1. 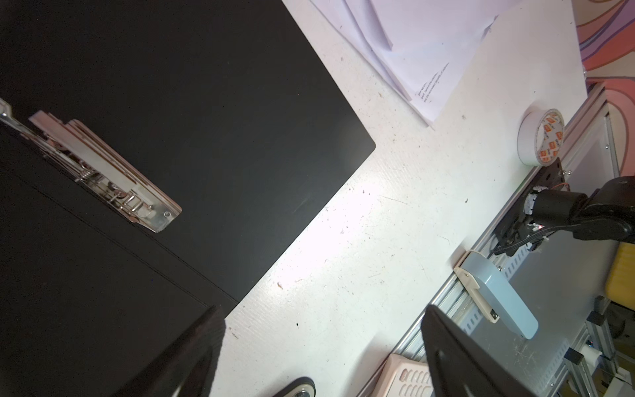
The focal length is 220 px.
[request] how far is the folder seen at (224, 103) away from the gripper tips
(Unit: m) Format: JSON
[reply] {"estimate_m": 0.198}
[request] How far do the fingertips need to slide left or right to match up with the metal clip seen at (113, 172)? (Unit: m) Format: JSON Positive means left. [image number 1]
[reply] {"left_m": 0.154}
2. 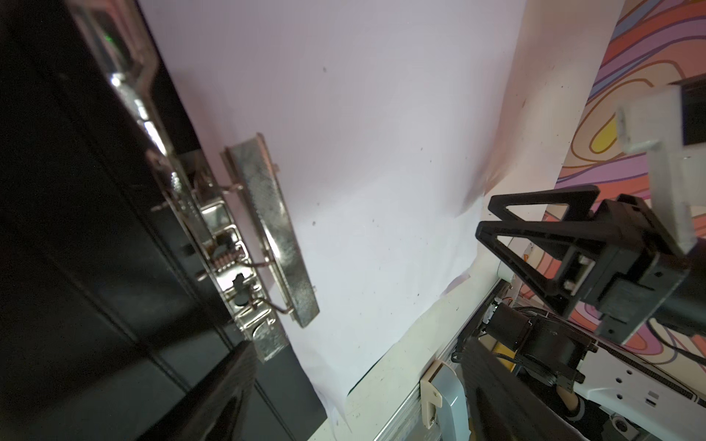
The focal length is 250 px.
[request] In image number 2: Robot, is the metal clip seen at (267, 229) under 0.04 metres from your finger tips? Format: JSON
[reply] {"estimate": false}
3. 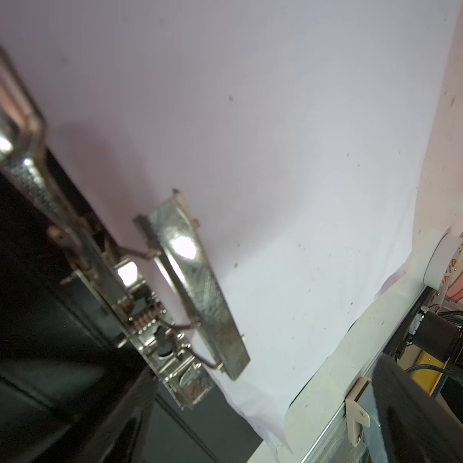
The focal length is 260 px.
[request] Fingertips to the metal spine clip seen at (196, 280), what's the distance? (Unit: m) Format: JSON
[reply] {"estimate_m": 0.049}
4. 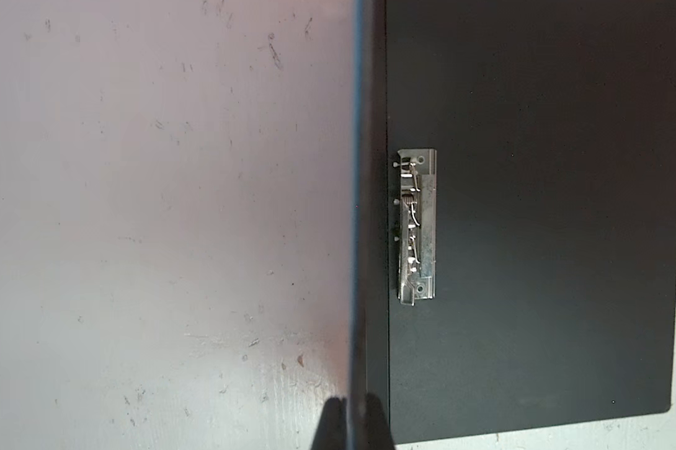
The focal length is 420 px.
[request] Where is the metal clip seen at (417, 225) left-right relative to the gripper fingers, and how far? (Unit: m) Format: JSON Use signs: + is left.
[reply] {"left_m": -0.059}
